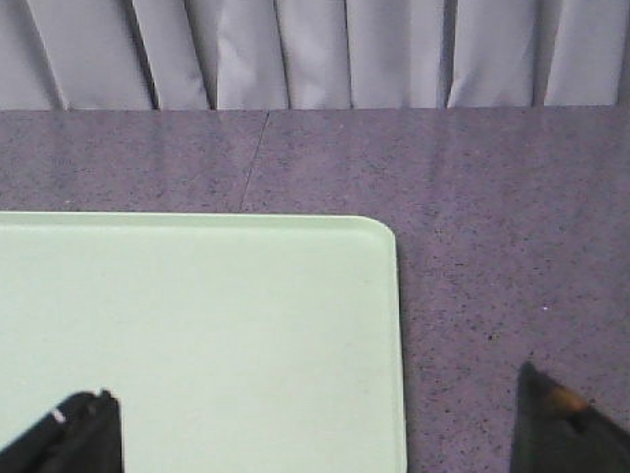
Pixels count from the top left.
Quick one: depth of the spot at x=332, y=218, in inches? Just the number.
20.9

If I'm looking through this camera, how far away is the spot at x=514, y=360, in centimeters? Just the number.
41.8

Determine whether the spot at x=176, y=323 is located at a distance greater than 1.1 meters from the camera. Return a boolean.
False

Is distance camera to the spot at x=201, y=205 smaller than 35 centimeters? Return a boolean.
False

